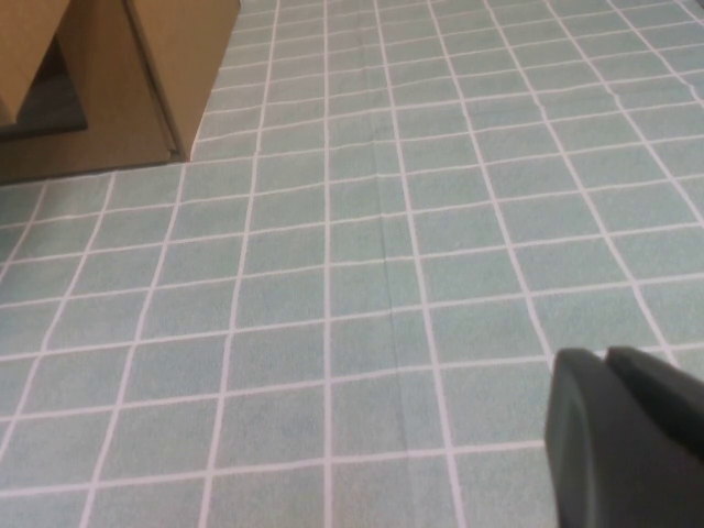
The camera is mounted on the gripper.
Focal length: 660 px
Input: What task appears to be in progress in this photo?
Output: No particular task is evident, as the gripper is not visibly holding or handling anything.
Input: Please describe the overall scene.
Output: A pale green surface with a grid of whitish lines fills most of the view. A brown, cardboard-like structure with an opening stands at the upper left. A dark, blurred object, probably part of the gripper, is at the lower right.
Input: Do you think the box @ [165, 66] or the spot at pixel [136, 512] is closer to the camera? Use a full sentence.
Output: Of the box @ [165, 66] and the spot at pixel [136, 512], nearest the camera position is the spot at pixel [136, 512].
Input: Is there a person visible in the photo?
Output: No, no person is visible.
Input: Measure the spot at pixel [35, 57] to the spot at pixel [635, 83], straight line. Round it. Use a full sentence.
Output: Between the spot at pixel [35, 57] and the spot at pixel [635, 83], the distance is 13 in.
Input: How far does the spot at pixel [374, 315] sit from the box @ [165, 66]? Round it. Use a full sentence.
Output: The distance from the box @ [165, 66] to the spot at pixel [374, 315] is 8 in.
Input: Let me know the depth of the spot at pixel [35, 57]. Round it. Use a full sentence.
Output: The camera sees the spot at pixel [35, 57] at a depth of 11 in.
